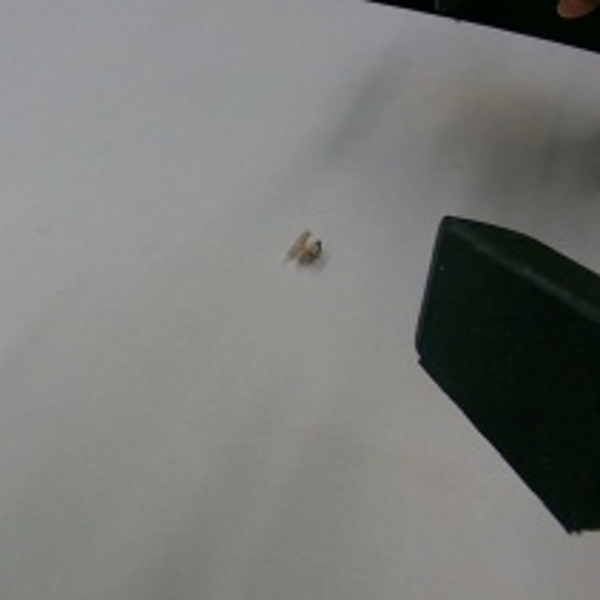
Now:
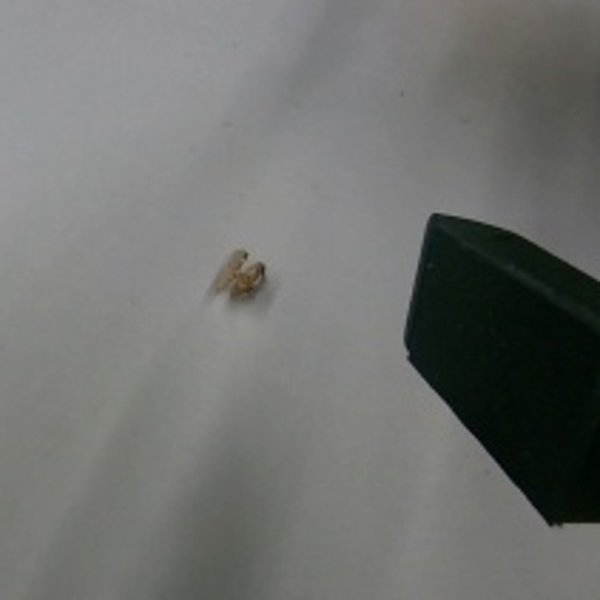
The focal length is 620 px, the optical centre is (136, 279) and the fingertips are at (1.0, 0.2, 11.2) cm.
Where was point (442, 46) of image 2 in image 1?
[442, 119]
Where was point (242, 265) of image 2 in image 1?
[306, 241]
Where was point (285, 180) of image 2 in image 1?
[333, 197]
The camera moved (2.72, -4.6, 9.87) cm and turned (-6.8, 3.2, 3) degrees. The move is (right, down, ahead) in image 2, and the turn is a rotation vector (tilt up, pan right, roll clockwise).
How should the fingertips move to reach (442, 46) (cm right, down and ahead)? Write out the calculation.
In image 1: (442, 119)
Lens distortion: small
Without the rotation = (442, 119) rotated by (6.8, -3.2, -3) degrees = (400, 28)
Shift in x = 400 − 442 = -42 px
Pixels from centre = 400 − 136 = 264 px
Depth = (focal length × move right − pixels from centre × move ahead) ÷ shift = (620 × 2.72 − 264 × 9.87) ÷ (-42) = (1686.4 − 2605.68) ÷ (-42) = -919.28 ÷ (-42) = 21.9 cm
Right of the camera = (x − centre x) × depth ÷ focal length = (442 − 136) × 21.9 ÷ 620 = 10.8 cm
Down from the camera = (y − centre y) × depth ÷ focal length = (46 − 279) × 21.9 ÷ 620 = -8.2 cm
Offset = (right, down, depth) − fingertips = (10.8, -8.2, 21.9) − (1.0, 0.2, 11.2) = (9.8, -8.4, 10.7) cm
Is that point where the fingertips would close? no
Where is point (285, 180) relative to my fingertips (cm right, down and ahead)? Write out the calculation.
In image 1: (333, 197)
Lens distortion: small
Without the rotation = (333, 197) rotated by (6.8, -3.2, -3) degrees = (293, 113)
Shift in y = 113 − 180 = -67 px
Pixels from centre = 113 − 279 = -166 px
Depth = (focal length × move down − pixels from centre × move ahead) ÷ shift = (620 × (-4.6) − (-166) × 9.87) ÷ (-67) = (-2852 − (-1638.42)) ÷ (-67) = -1213.58 ÷ (-67) = 18.1 cm
Right of the camera = (x − centre x) × depth ÷ focal length = (285 − 136) × 18.1 ÷ 620 = 4.3 cm
Down from the camera = (y − centre y) × depth ÷ focal length = (180 − 279) × 18.1 ÷ 620 = -2.9 cm
Offset = (right, down, depth) − fingertips = (4.3, -2.9, 18.1) − (1.0, 0.2, 11.2) = (3.3, -3.1, 6.9) cm
Is that point where the fingertips would close? no
